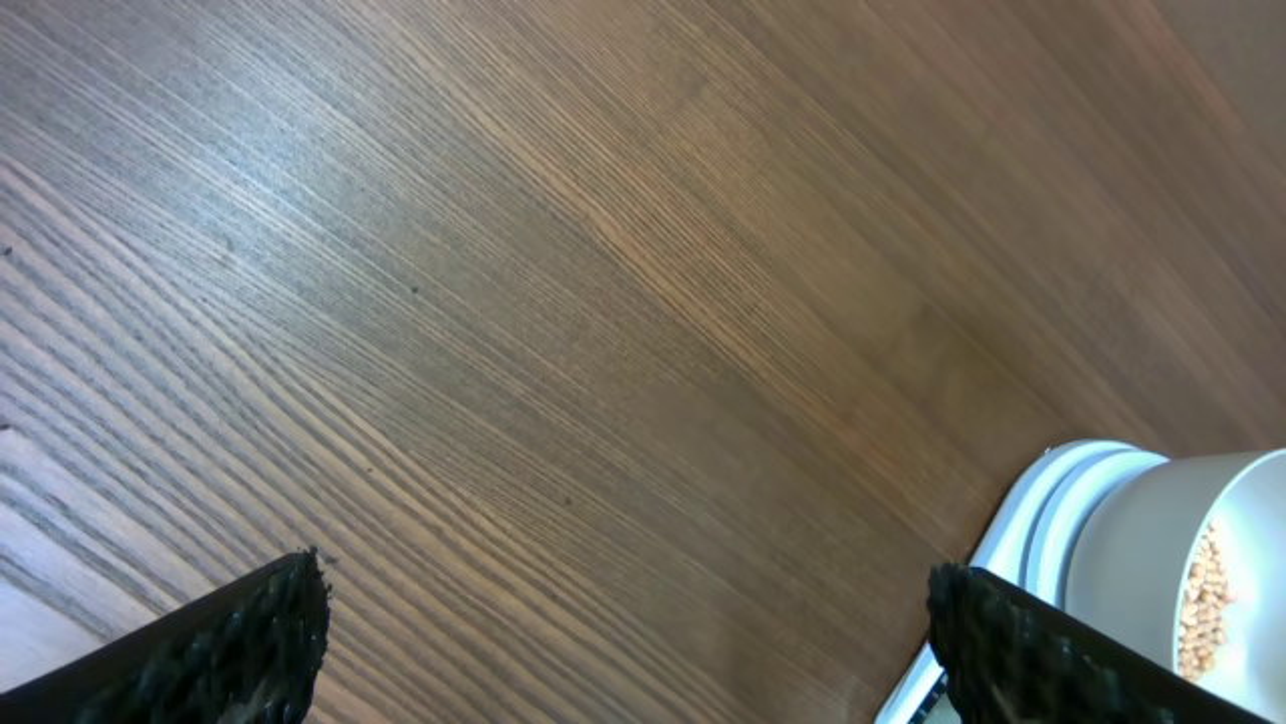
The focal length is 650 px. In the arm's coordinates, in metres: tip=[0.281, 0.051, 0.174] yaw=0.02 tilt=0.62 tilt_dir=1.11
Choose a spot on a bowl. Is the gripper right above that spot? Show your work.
Bowl: at (1146, 525)
Where the gripper would land: (502, 479)
Error right in the image ≈ 0.275 m
Error up in the image ≈ -0.019 m
Image right, in the arm's axes = (cos(yaw), sin(yaw)) = (cos(0.02), sin(0.02)) = (1.000, 0.020)
Image up, in the arm's axes = (-sin(yaw), cos(yaw)) = (-0.020, 1.000)
Move = error right × image right + error up × image up = 0.275 × (1.000, 0.020) + (-0.019) × (-0.020, 1.000) = (0.275, -0.013) m
New position = tip + move = (0.281, 0.051) + (0.275, -0.013) = (0.556, 0.038) m
Distance to move = √(0.275² + (-0.013)²) = 0.275 m
Lined up (within 0.02 m)? 0.275 ≥ 0.02, so no
